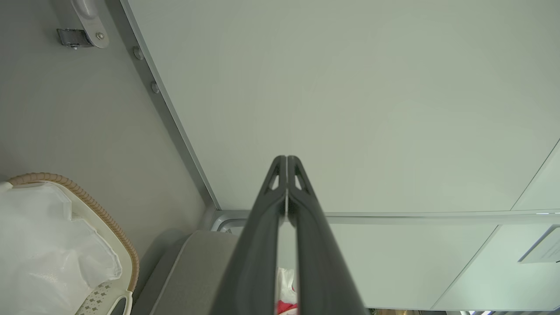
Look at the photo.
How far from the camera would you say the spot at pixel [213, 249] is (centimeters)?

62.1

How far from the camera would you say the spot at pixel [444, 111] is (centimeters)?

54.7

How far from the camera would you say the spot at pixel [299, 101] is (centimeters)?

59.2

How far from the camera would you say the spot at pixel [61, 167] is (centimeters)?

40.9

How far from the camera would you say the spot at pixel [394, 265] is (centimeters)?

102.0

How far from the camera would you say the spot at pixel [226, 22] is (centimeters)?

49.5

